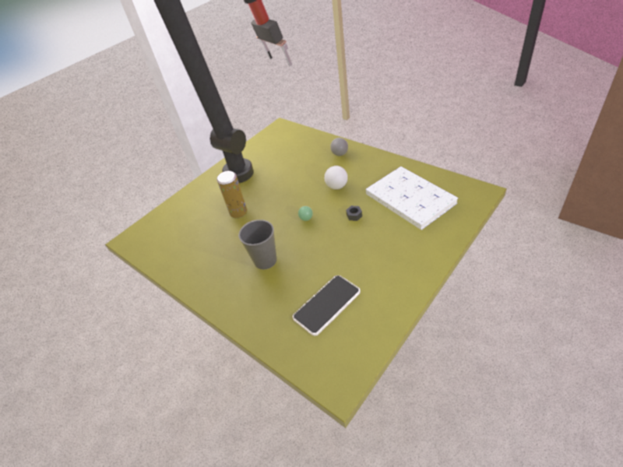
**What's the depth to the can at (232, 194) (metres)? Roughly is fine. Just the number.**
1.12

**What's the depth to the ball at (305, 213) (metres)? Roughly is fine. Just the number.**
1.12

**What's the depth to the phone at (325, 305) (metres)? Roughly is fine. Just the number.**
0.93

